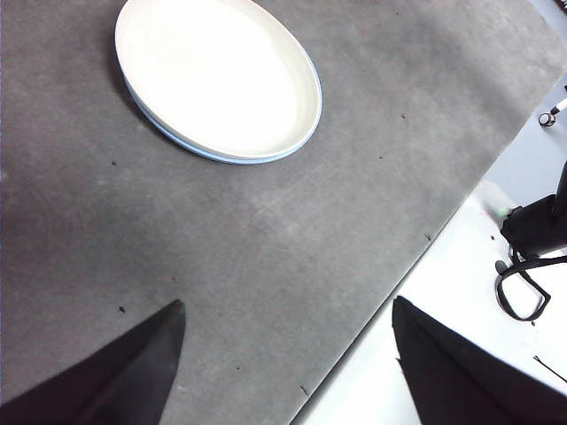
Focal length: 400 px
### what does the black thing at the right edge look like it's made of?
Probably plastic

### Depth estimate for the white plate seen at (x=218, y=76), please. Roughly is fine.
About 0.42m

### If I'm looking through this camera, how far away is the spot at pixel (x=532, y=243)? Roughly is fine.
About 0.50m

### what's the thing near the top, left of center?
A white plate with a blue rim

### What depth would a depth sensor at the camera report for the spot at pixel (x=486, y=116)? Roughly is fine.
About 0.58m

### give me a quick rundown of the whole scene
A shallow white dish with a bluish outer edge sits on a dark grey, speckled surface. Past the surface's diagonal edge there's a pale area with a black object and a cable-like loop on the right. Two dark, blurry gripper fingers poke in from the bottom.

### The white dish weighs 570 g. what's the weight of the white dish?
570 g

